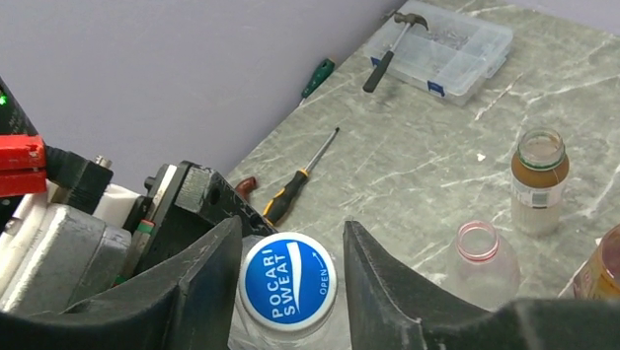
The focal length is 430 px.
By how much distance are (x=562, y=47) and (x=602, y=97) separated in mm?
107

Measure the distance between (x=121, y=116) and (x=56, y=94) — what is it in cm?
9.1

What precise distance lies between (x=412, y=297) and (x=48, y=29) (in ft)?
1.897

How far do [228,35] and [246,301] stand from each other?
0.603 metres

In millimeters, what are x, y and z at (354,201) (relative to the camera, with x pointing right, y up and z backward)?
(67, -40, -641)

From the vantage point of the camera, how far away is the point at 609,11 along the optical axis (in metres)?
0.604

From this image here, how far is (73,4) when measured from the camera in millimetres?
511

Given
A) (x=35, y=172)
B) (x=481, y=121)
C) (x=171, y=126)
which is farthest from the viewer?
(x=171, y=126)

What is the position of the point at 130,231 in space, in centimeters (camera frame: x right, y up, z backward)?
(-7.7, -2.4, -18.3)

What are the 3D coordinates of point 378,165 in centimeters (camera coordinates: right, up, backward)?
(10.5, 1.5, -65.8)

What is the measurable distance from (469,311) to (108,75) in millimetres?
610

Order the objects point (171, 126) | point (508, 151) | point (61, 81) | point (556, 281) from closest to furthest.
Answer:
point (556, 281) < point (61, 81) < point (508, 151) < point (171, 126)

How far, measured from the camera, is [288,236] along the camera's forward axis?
129 mm

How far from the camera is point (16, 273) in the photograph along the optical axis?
118mm

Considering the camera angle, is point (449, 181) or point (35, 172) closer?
point (35, 172)

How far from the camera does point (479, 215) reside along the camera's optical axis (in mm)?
560

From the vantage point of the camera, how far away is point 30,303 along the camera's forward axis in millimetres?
115

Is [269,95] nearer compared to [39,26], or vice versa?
[39,26]

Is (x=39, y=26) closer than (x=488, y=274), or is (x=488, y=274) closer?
(x=488, y=274)

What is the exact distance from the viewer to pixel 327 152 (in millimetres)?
707

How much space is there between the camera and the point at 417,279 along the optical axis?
91 mm

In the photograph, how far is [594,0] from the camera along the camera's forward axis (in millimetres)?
611

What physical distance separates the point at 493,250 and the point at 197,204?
34.4cm
